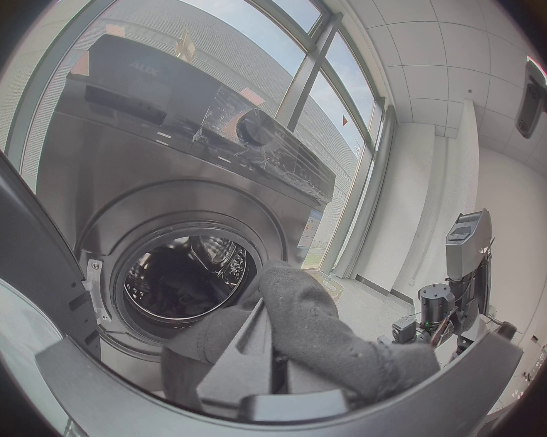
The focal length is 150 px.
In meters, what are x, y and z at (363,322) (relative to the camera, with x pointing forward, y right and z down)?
(1.059, 0.784, 0.916)

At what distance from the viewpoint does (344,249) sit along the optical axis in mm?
2037

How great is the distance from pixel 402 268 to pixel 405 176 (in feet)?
4.407

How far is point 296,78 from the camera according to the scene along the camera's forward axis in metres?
0.840

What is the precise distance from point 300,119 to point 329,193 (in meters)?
0.790

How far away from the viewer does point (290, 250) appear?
38.3cm

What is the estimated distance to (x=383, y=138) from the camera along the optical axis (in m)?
1.767

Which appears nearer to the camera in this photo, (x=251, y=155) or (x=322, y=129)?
(x=251, y=155)

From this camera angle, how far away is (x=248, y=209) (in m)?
0.269

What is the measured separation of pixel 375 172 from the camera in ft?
6.064

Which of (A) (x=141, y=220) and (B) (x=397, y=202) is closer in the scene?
(A) (x=141, y=220)

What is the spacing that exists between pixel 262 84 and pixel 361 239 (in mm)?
2104

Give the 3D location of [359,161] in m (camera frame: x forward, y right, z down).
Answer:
(1.832, 1.167, -0.769)

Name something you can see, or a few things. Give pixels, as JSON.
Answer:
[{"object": "cloth", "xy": [322, 337]}]

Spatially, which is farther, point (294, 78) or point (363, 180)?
point (363, 180)

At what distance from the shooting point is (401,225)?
5.745ft

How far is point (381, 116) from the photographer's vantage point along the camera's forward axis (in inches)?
68.11

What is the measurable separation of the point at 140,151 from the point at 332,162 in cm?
146.7
